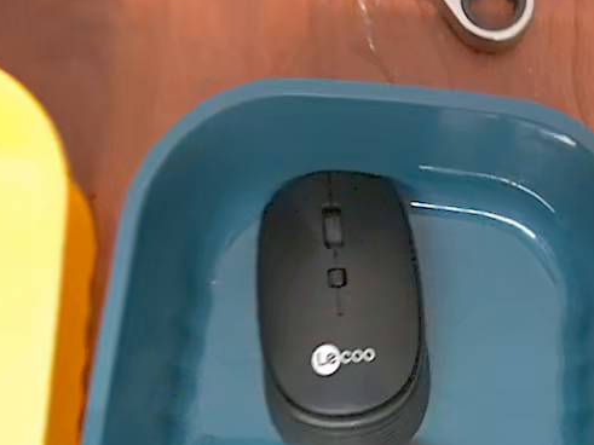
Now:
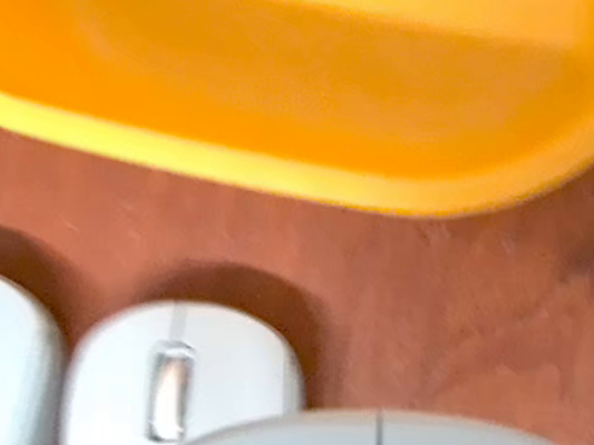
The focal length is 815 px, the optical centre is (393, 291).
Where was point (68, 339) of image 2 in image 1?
out of view
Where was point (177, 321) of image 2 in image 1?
out of view
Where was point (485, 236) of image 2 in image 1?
out of view
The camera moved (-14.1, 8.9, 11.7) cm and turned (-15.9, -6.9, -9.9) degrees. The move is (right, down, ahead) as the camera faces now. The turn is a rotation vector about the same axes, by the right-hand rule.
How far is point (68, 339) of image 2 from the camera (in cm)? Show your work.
Match in image 1: out of view, so can't triangulate
Depth ≈ 21.9 cm
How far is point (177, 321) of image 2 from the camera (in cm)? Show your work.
Match in image 1: out of view, so can't triangulate
Depth ≈ 19.7 cm
